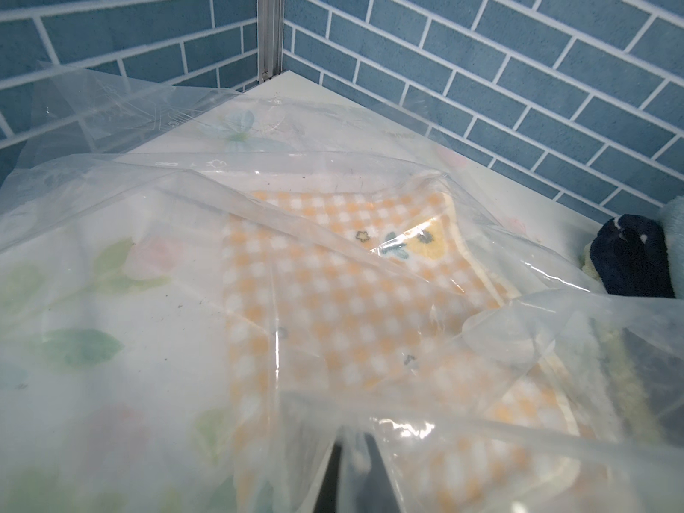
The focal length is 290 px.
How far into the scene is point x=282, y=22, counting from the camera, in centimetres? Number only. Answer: 50.1
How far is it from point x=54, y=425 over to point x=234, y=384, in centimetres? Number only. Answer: 9.3
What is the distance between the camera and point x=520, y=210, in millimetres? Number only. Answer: 409
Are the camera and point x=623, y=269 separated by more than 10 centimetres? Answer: Yes.
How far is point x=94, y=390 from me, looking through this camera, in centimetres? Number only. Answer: 17.5
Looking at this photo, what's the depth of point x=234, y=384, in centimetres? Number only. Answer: 19.1
